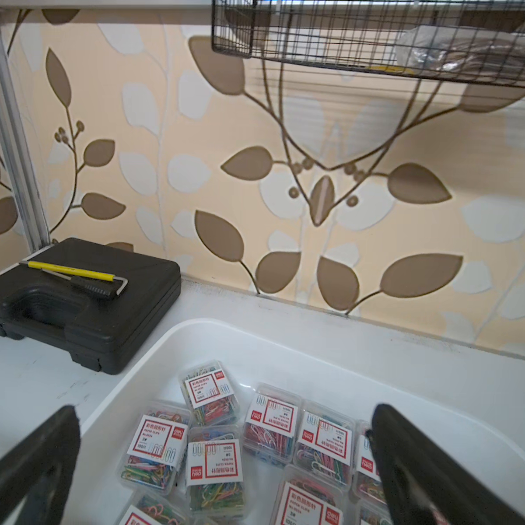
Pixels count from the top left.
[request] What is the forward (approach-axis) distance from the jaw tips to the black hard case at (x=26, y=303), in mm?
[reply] approx. 284 millimetres
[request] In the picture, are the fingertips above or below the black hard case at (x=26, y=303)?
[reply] below
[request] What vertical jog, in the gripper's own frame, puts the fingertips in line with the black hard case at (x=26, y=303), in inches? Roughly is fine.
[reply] 6 inches down
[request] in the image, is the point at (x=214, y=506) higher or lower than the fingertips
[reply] lower
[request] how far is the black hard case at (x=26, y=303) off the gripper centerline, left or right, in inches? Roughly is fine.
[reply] 11 inches to the left
